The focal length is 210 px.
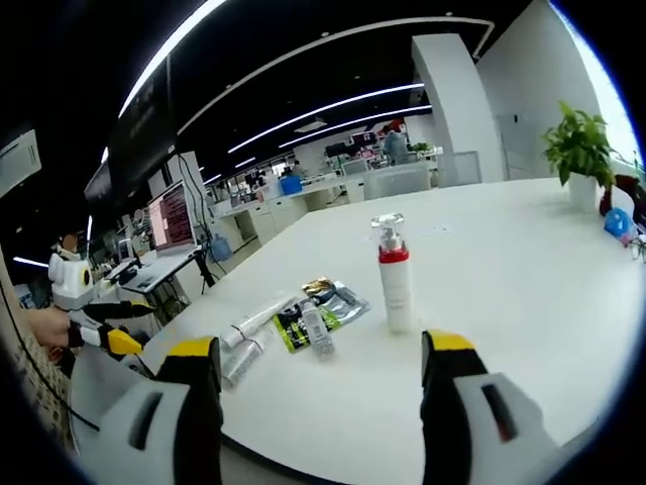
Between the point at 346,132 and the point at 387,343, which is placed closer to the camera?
the point at 387,343

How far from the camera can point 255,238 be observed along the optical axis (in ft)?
13.631

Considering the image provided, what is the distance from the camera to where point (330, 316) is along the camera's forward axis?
35.4cm

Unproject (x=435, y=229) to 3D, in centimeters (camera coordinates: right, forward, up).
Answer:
(33.3, 54.9, 3.5)

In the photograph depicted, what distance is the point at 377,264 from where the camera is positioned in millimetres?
483

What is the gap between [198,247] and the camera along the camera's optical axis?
2.015 feet

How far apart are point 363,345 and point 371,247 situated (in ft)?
1.128

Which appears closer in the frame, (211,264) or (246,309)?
(246,309)

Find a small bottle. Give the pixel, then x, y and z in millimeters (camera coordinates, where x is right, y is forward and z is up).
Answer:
(317, 328), at (-4, 290, -126)

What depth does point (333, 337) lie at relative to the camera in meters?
0.307

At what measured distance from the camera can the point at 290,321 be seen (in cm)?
37.0

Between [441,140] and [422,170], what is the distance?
1.838 metres

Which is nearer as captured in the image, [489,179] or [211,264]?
[489,179]

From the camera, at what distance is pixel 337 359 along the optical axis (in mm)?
263

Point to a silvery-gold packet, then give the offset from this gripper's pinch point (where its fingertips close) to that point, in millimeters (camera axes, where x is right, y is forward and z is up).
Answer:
(338, 301), offset (23, 259, -57)

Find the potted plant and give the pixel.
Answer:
(578, 151)

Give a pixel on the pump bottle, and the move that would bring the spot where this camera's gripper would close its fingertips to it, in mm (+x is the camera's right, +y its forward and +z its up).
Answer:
[395, 276], offset (78, 112, 14)

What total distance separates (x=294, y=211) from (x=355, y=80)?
3.050 m

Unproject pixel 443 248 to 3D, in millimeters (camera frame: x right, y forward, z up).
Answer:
(295, 447, -15)

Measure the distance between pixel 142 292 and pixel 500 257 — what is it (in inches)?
34.33

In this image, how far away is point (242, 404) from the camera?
0.212 m
